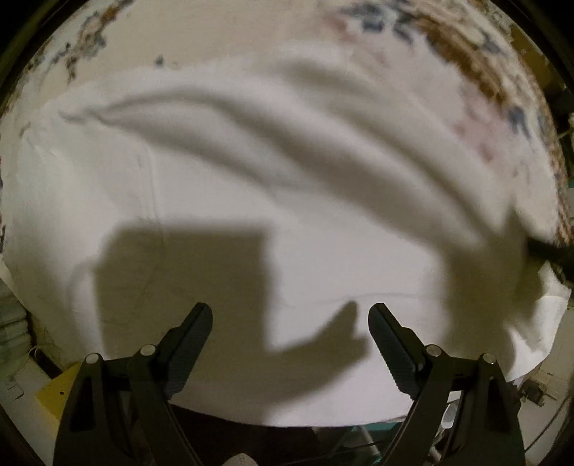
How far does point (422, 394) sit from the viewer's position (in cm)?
4.5

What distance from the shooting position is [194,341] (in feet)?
0.277

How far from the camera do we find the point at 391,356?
78 mm

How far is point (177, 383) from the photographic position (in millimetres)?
62

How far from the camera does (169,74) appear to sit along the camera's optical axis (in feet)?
0.237

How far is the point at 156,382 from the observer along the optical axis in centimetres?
5.1

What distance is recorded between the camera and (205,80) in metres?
0.077

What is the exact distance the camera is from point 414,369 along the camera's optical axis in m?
0.059

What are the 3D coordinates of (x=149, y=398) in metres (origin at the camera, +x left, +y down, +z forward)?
(0.040, 0.045, 0.041)

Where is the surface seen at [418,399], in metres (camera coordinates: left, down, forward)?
(-0.038, 0.046, 0.044)

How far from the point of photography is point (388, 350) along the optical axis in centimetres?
8.2
